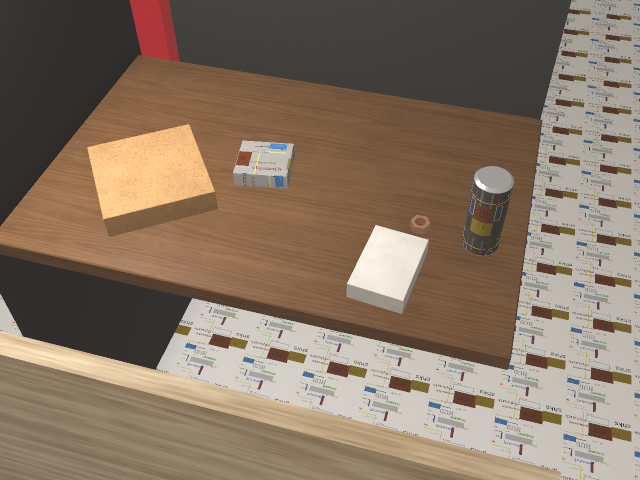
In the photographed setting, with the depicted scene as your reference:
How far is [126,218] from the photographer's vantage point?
3.556 ft

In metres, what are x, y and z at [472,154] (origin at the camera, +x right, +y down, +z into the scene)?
(0.254, -0.142, 1.217)

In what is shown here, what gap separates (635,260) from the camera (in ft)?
6.753

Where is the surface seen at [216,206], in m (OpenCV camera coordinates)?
(-0.160, -0.052, 1.130)

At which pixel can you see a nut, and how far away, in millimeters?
(422, 221), 1104 millimeters

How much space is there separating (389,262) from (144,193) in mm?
386

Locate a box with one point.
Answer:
(387, 269)

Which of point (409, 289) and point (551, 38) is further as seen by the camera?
point (551, 38)

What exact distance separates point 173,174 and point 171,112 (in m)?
0.215

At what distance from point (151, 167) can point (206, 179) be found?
0.094 m

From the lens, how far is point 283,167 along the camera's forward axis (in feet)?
3.803

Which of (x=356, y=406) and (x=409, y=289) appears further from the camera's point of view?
(x=356, y=406)

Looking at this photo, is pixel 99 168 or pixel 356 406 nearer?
pixel 99 168

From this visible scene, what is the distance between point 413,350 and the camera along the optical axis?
6.111 feet

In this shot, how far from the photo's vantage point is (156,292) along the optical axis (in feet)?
5.720

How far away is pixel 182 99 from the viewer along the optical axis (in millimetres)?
1330

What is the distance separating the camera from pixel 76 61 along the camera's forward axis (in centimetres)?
122.8

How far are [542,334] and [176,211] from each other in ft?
3.776

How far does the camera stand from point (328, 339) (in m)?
1.889
